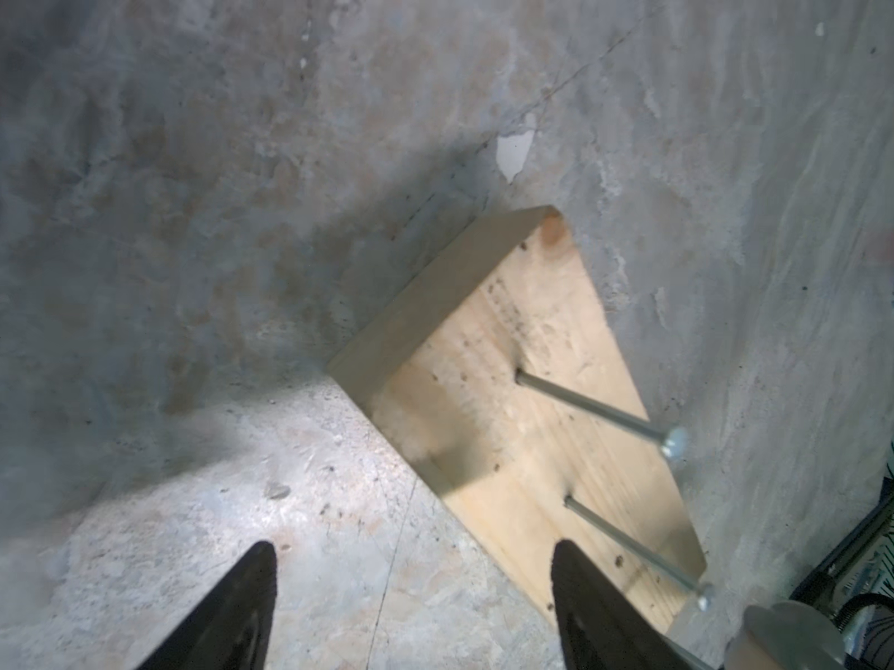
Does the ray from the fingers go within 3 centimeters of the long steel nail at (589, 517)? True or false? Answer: false
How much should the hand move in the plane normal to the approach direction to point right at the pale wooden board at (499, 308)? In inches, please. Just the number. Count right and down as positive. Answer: 0.9, -1.9
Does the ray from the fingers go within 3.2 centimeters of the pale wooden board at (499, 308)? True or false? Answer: false
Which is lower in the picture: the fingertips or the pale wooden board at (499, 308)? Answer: the fingertips
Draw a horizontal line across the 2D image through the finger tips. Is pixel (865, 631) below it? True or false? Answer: true
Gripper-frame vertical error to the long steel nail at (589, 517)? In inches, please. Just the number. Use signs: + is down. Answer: 1.0
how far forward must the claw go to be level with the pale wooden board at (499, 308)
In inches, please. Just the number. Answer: 1.4
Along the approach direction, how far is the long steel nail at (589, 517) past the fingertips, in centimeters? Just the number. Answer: 3.0
